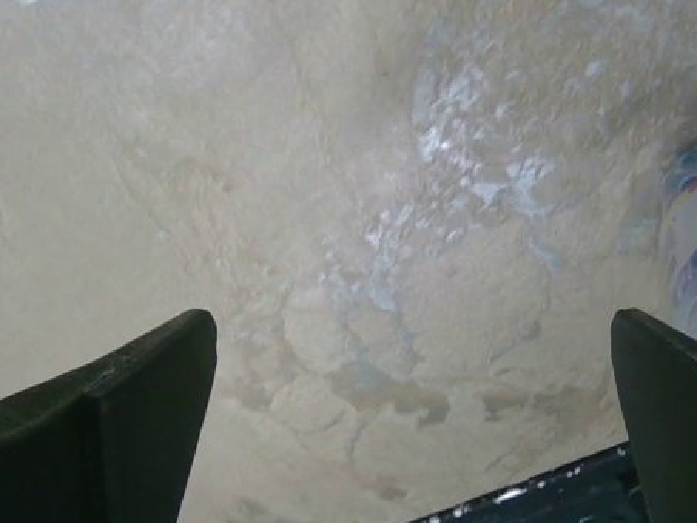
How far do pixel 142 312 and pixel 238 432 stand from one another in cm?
7.2

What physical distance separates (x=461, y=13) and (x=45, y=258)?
0.542ft

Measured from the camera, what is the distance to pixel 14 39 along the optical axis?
188mm

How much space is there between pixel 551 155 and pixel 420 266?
5.6cm

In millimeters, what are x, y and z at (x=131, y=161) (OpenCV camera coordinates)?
(-64, -30, 207)

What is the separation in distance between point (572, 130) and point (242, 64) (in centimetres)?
8.9

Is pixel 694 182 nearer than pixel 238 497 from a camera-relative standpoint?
Yes

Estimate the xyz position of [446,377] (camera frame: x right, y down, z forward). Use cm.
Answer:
(3.6, 4.2, 24.5)

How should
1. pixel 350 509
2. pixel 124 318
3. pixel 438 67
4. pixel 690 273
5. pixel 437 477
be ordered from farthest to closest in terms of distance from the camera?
pixel 350 509 → pixel 437 477 → pixel 124 318 → pixel 438 67 → pixel 690 273

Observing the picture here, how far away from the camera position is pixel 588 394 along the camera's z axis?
23.7 centimetres

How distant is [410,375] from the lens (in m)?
0.247

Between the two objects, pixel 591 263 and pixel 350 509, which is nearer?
pixel 591 263

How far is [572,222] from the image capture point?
0.191 m

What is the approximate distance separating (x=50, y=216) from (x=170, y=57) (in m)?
0.078

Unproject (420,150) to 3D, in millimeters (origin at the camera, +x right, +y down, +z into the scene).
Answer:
(20, -31, 186)

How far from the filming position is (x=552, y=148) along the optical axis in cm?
17.7

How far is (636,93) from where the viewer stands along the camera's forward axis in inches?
6.40

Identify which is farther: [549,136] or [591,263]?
[591,263]

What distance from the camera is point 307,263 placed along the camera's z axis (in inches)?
8.69

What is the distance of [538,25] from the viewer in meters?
0.157

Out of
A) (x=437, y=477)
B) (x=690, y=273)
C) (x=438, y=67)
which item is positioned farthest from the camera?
(x=437, y=477)

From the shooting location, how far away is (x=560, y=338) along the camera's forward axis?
8.74 inches

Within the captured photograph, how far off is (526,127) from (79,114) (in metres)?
0.127
